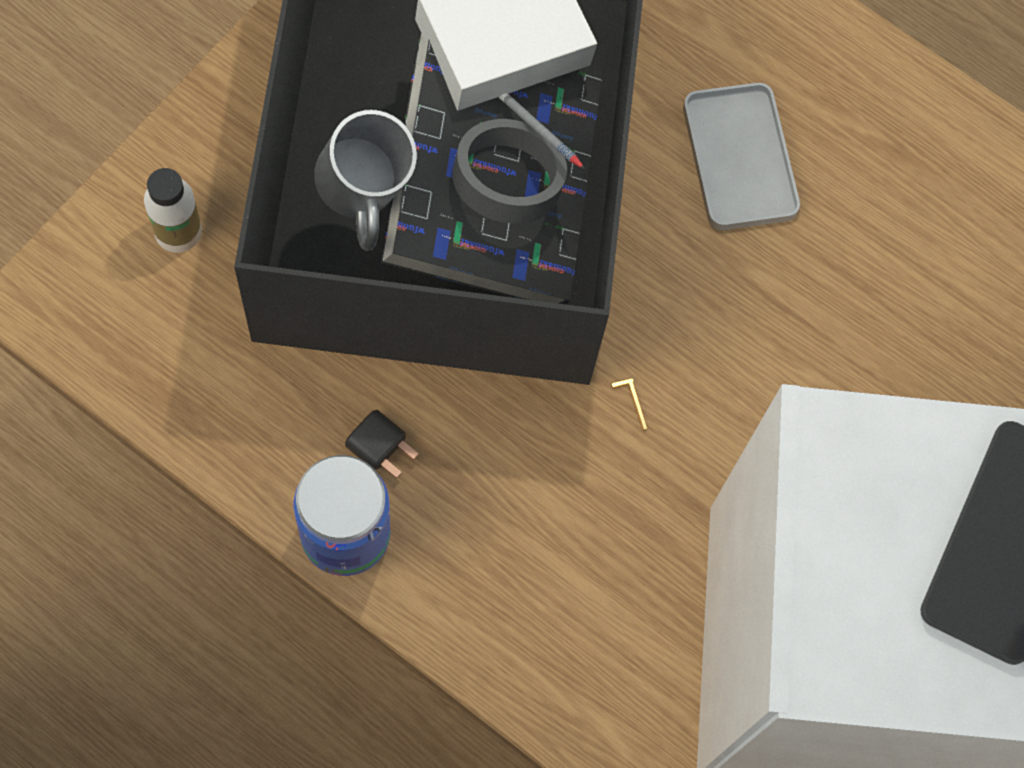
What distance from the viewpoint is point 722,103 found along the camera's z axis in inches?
68.03

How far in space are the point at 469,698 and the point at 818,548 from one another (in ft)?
1.314

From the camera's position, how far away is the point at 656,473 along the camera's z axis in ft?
5.281

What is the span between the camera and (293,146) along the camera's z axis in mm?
1691

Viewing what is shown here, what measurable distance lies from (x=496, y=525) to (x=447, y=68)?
15.35 inches

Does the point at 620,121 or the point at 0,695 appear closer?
the point at 620,121

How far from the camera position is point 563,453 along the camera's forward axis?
1.611m

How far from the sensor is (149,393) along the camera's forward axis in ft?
5.281

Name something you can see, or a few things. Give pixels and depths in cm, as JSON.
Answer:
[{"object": "mug", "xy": [367, 166], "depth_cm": 157.1}, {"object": "pen", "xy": [541, 129], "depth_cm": 155.1}]

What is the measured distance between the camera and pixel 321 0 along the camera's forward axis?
1.742 metres

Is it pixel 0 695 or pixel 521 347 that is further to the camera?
pixel 0 695

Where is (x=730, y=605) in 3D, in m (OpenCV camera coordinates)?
(0.169, 0.171, 1.432)

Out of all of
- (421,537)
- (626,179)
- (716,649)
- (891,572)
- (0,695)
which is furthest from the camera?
(0,695)

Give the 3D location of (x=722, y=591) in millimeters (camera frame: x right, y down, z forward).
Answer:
(168, 166, 1482)

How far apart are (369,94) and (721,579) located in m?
0.564

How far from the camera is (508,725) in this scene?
153.2cm

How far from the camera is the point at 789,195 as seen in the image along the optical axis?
1.700 meters

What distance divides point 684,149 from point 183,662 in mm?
893
